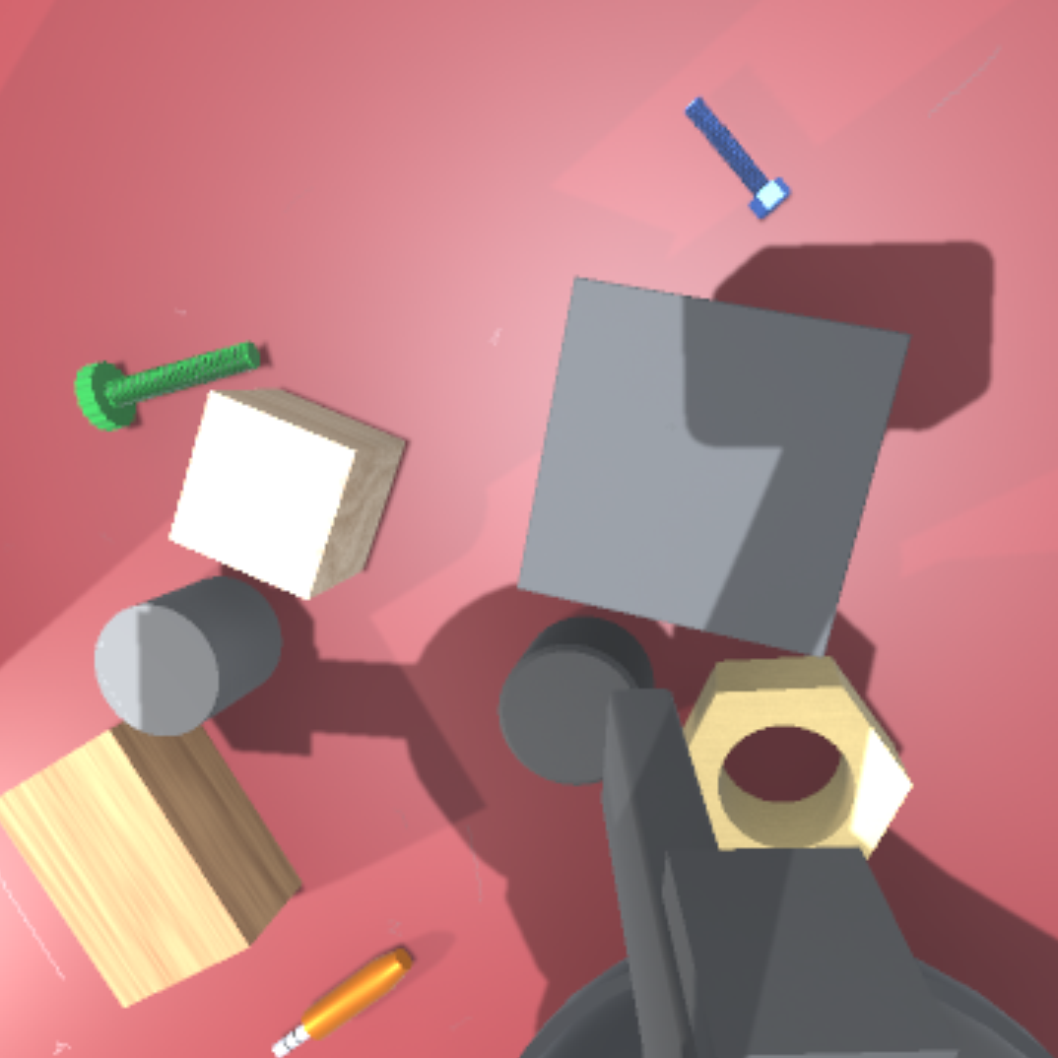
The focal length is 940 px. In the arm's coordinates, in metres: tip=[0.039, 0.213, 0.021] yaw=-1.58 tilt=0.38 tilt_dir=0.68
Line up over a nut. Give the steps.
Nut: at (817, 707)
Going straight down, the gripper lands at: (441, 604)
Gap right in the image ≈ 0.077 m
Gap up in the image ≈ -0.011 m
Image right, in the arm's axes = (cos(yaw), sin(yaw)) = (cos(-1.58), sin(-1.58)) = (-0.009, -1.000)
Image up, in the arm's axes = (-sin(yaw), cos(yaw)) = (1.000, -0.009)
Move = gap right × image right + gap up × image up = 0.077 × (-0.009, -1.000) + (-0.011) × (1.000, -0.009) = (-0.012, -0.077) m
Goal = tip + move = (0.039, 0.213) + (-0.012, -0.077) = (0.027, 0.136) m
Length of the move = √((-0.012)² + (-0.077)²) = 0.078 m
Already lined up (within 0.02 m)? 0.078 ≥ 0.02, so no
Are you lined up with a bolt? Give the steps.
Bolt: at (122, 394)
Going straight down, the gripper lands at: (441, 604)
Gap right in the image ≈ -0.066 m
Gap up in the image ≈ 0.044 m
Image right, in the arm's axes = (cos(yaw), sin(yaw)) = (cos(-1.58), sin(-1.58)) = (-0.009, -1.000)
Image up, in the arm's axes = (-sin(yaw), cos(yaw)) = (1.000, -0.009)
Move = gap right × image right + gap up × image up = -0.066 × (-0.009, -1.000) + 0.044 × (1.000, -0.009) = (0.045, 0.066) m
Goal = tip + move = (0.039, 0.213) + (0.045, 0.066) = (0.084, 0.279) m
Length of the move = √(0.045² + 0.066²) = 0.080 m
Lined up (within 0.02 m)? 0.080 ≥ 0.02, so no
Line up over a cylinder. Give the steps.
Cylinder: at (568, 695)
Going straight down, the gripper lands at: (441, 604)
Gap right in the image ≈ 0.032 m
Gap up in the image ≈ -0.011 m
Image right, in the arm's axes = (cos(yaw), sin(yaw)) = (cos(-1.58), sin(-1.58)) = (-0.009, -1.000)
Image up, in the arm's axes = (-sin(yaw), cos(yaw)) = (1.000, -0.009)
Move = gap right × image right + gap up × image up = 0.032 × (-0.009, -1.000) + (-0.011) × (1.000, -0.009) = (-0.011, -0.032) m
Goal = tip + move = (0.039, 0.213) + (-0.011, -0.032) = (0.028, 0.181) m
Length of the move = √((-0.011)² + (-0.032)²) = 0.034 m
Already lined up (within 0.02 m)? 0.034 ≥ 0.02, so no
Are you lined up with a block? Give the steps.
Block: at (149, 855)
Going straight down, the gripper lands at: (441, 604)
Gap right in the image ≈ -0.058 m
Gap up in the image ≈ -0.052 m
Image right, in the arm's axes = (cos(yaw), sin(yaw)) = (cos(-1.58), sin(-1.58)) = (-0.009, -1.000)
Image up, in the arm's axes = (-sin(yaw), cos(yaw)) = (1.000, -0.009)
Move = gap right × image right + gap up × image up = -0.058 × (-0.009, -1.000) + (-0.052) × (1.000, -0.009) = (-0.051, 0.058) m
Goal = tip + move = (0.039, 0.213) + (-0.051, 0.058) = (-0.012, 0.271) m
Length of the move = √((-0.051)² + 0.058²) = 0.077 m
Lined up (within 0.02 m)? 0.077 ≥ 0.02, so no
